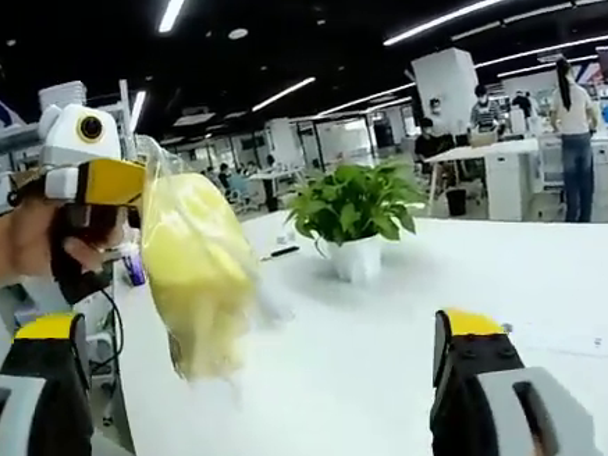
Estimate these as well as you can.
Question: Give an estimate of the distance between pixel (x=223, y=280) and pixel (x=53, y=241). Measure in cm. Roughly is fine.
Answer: 22 cm

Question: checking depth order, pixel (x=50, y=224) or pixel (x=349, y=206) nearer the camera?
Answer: Pixel (x=50, y=224)

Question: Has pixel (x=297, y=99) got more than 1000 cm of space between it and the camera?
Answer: No

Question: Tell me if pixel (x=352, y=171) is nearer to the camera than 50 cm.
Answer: No

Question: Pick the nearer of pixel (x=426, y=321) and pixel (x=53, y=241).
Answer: Pixel (x=53, y=241)

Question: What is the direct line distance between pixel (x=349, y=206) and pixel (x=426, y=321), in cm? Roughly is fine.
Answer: 31 cm

